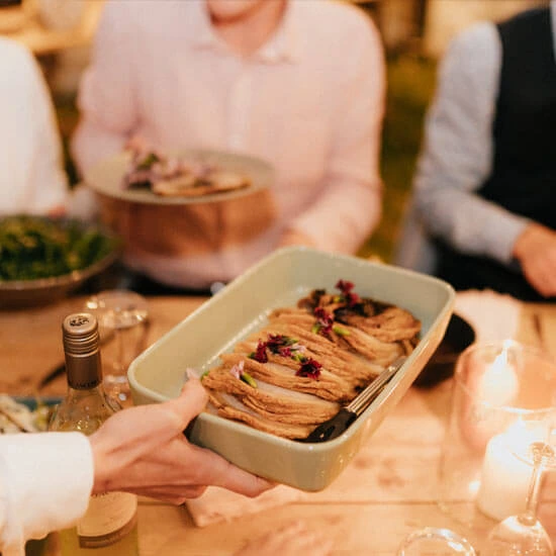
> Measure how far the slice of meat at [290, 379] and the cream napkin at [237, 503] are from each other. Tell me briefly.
The distance is about 13.6cm.
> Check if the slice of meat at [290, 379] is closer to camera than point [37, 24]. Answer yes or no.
yes
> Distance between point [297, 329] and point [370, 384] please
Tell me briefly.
10.2cm or so.
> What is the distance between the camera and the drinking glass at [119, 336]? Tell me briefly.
116.9cm from the camera.
